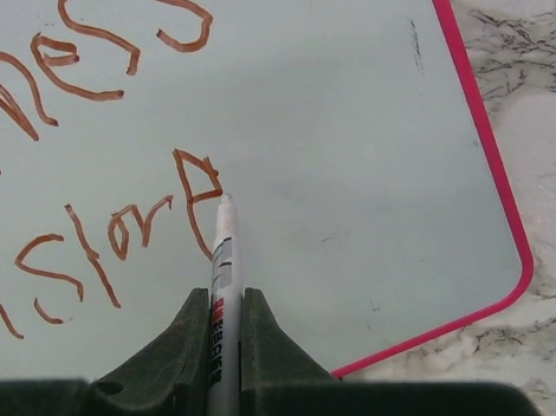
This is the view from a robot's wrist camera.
Say the depth of the spot at (529, 255). Give it in centimeters.
25.1 cm
How far back from the lens is the spot at (25, 71) (centimeters)?
19.6 cm
Give the depth of the spot at (53, 370) relative to the camera. Give it in centimeters.
26.2 cm
Report the depth value at the spot at (228, 318). Give it in centimeters.
11.4 cm
How much distance separates the camera from the spot at (405, 93) (centimeters)?
21.1 cm
